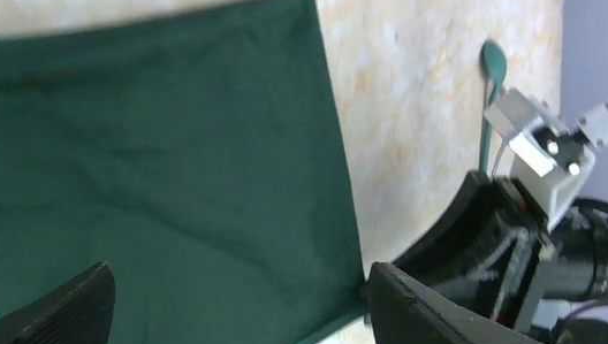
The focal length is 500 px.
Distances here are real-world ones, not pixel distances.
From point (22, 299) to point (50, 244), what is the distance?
29 millimetres

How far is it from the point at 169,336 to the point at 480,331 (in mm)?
224

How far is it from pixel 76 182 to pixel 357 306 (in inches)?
10.24

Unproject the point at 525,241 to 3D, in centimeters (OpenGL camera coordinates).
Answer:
(12.5, -4.0, -29.7)

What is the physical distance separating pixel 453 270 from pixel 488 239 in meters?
0.03

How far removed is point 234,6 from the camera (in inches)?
11.66

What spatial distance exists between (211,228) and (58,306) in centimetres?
19.7

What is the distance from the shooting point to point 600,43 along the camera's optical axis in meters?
0.72

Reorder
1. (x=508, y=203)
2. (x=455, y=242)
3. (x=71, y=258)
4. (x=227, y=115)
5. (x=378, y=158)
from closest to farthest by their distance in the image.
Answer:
(x=71, y=258) < (x=227, y=115) < (x=508, y=203) < (x=455, y=242) < (x=378, y=158)

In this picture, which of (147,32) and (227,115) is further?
(227,115)

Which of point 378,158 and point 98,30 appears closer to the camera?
point 98,30

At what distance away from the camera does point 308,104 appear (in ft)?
1.15

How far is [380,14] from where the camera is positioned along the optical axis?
0.40m

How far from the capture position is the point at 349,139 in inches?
15.28

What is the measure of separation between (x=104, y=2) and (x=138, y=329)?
0.17m

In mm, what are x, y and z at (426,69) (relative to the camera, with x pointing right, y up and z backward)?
(105, 89, -461)

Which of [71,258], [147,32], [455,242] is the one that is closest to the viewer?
[71,258]

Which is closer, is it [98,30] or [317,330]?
[98,30]

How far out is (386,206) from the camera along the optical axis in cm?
43.4

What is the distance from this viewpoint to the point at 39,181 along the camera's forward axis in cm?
21.8

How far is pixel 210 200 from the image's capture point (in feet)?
0.96

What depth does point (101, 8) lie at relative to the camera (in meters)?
0.24

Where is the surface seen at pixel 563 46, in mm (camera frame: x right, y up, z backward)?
(336, 162, -709)
